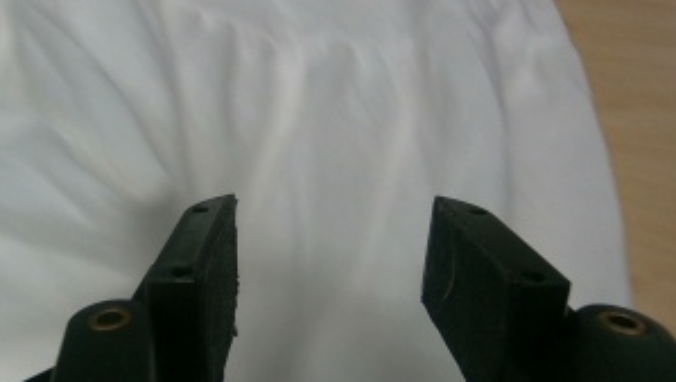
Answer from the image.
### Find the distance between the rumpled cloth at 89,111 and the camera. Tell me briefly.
The rumpled cloth at 89,111 lies at roughly 0.213 m from the camera.

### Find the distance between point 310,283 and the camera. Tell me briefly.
Point 310,283 lies at roughly 0.172 m from the camera.

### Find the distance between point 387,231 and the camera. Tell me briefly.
Point 387,231 lies at roughly 0.189 m from the camera.

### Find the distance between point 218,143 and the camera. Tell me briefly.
Point 218,143 lies at roughly 0.210 m from the camera.

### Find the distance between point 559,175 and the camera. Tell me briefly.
Point 559,175 lies at roughly 0.214 m from the camera.

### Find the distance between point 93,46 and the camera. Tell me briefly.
Point 93,46 lies at roughly 0.244 m from the camera.

